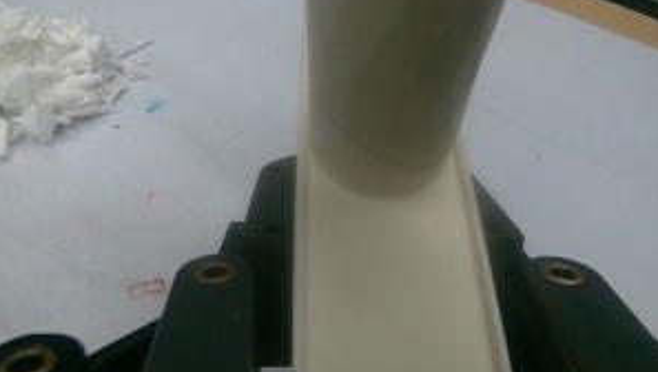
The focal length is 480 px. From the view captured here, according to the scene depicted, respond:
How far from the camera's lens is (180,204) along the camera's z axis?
215 millimetres

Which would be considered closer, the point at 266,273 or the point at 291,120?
the point at 266,273

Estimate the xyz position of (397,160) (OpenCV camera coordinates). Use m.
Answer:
(0.012, -0.004, 0.084)

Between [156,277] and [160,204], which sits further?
[160,204]

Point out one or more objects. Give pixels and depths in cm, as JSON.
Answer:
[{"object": "cream brush", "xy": [397, 140], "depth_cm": 8.1}]

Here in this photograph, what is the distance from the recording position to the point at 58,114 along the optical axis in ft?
0.75

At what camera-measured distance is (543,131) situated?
0.914ft

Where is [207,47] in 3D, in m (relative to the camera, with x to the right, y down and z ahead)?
(-0.073, -0.084, 0.289)

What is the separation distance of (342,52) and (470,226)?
36mm

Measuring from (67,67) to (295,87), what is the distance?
117mm

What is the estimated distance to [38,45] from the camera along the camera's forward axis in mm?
228

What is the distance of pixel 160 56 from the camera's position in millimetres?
278

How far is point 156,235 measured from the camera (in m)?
0.20

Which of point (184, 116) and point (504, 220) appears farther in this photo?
point (184, 116)

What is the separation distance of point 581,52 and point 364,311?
0.34 m

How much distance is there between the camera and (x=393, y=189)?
85mm

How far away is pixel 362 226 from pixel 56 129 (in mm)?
210

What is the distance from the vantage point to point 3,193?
0.21 m
